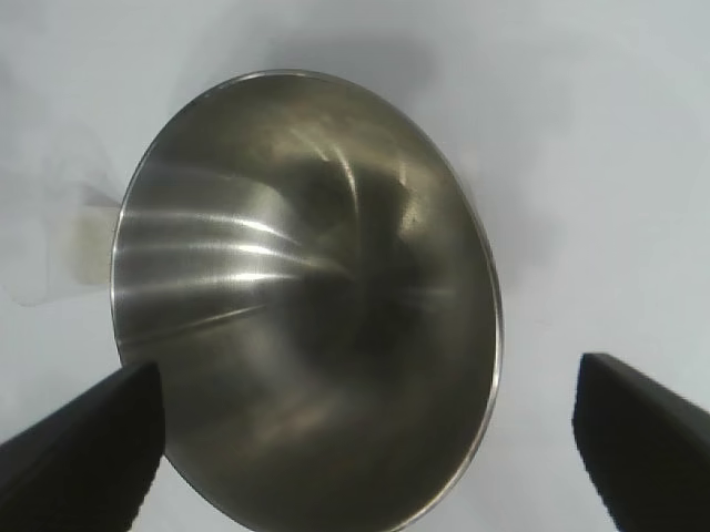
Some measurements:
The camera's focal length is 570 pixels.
**Estimate the distance that separates the surface at [105, 171] and the surface at [572, 334]. [inches] Format: JSON**
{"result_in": 12.6}

**Find the distance between the surface at [572, 334] and the camera. [inches] Format: JSON**
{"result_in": 10.4}

**Give the depth of the surface at [373, 40] relative to the camera. [inches] Format: JSON**
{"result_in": 12.2}

